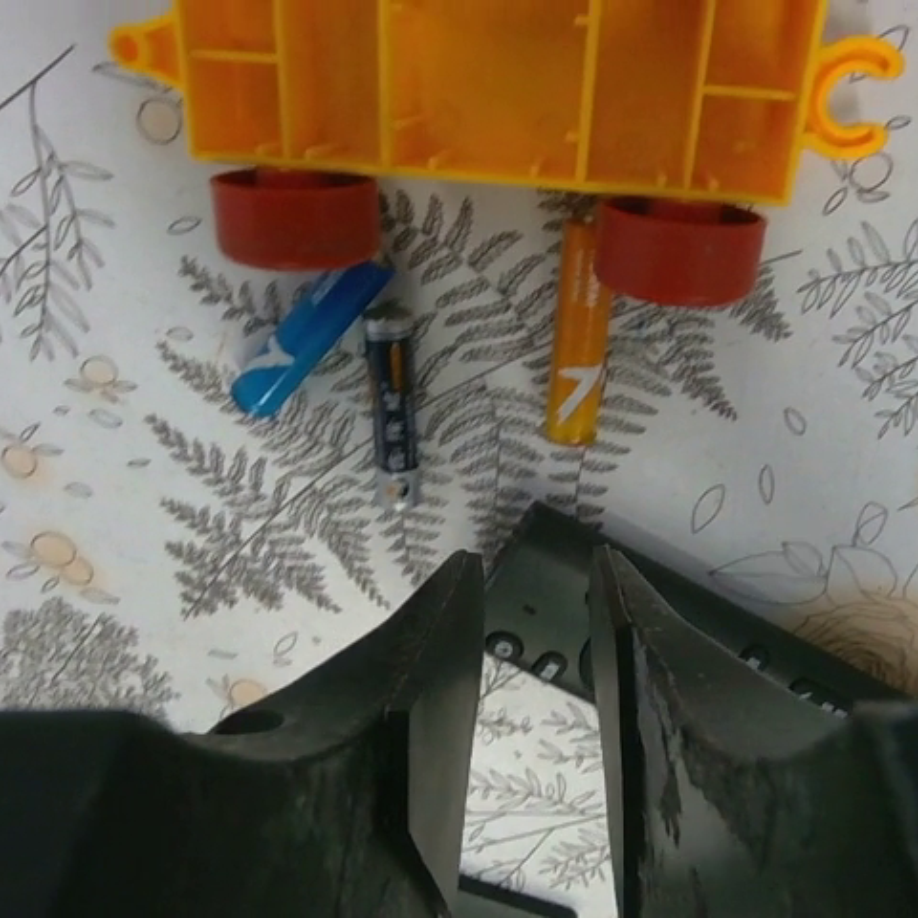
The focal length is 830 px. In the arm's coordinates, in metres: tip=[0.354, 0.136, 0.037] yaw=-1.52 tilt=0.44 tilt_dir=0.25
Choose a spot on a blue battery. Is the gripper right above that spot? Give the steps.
Blue battery: pixel (326, 314)
Going straight down, the gripper lands at: (549, 500)
Gap right in the picture ≈ -0.042 m
Gap up in the picture ≈ 0.040 m
Picture right, in the arm's axes = (cos(yaw), sin(yaw)) = (cos(-1.52), sin(-1.52)) = (0.051, -0.999)
Picture up, in the arm's axes = (-sin(yaw), cos(yaw)) = (0.999, 0.051)
Move = gap right × picture right + gap up × picture up = -0.042 × (0.051, -0.999) + 0.040 × (0.999, 0.051) = (0.038, 0.044) m
Target = tip + move = (0.354, 0.136) + (0.038, 0.044) = (0.392, 0.180) m
Distance to move = √(0.038² + 0.044²) = 0.058 m
Lined up (within 0.02 m)? 0.058 ≥ 0.02, so no
